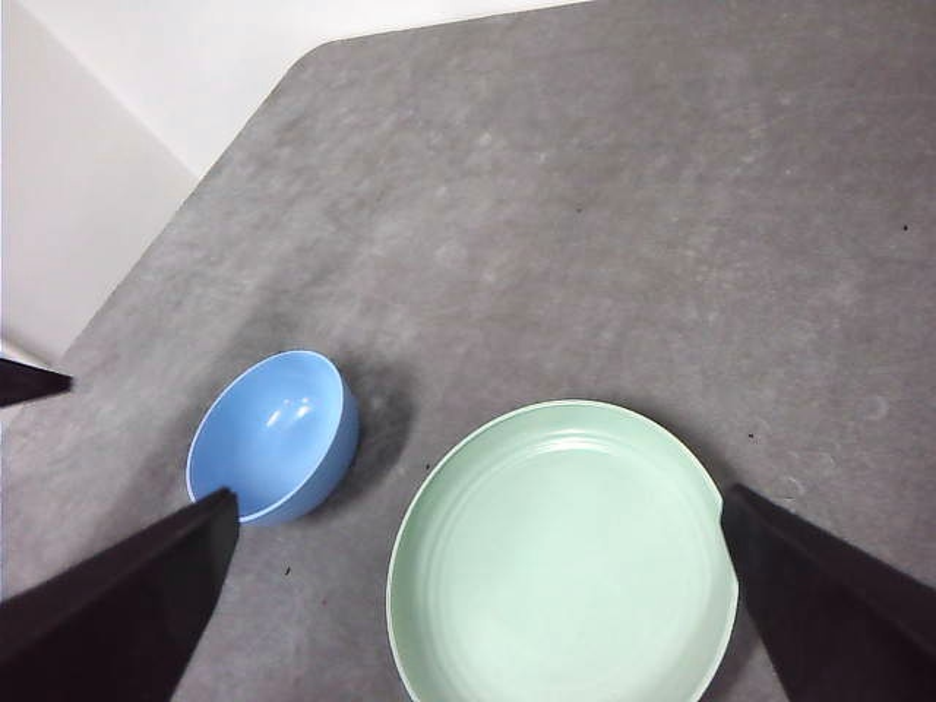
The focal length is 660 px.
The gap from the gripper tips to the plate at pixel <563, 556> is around 0.283 metres.
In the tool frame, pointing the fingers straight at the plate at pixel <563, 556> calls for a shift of 0.049 metres to the right and 0.181 metres down.
